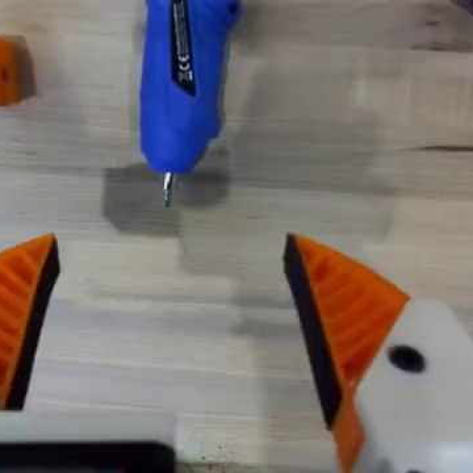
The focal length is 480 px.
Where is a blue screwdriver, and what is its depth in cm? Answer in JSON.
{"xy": [191, 25], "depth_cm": 25.7}
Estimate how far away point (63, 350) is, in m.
0.37
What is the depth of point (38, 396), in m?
0.38
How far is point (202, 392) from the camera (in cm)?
37.5
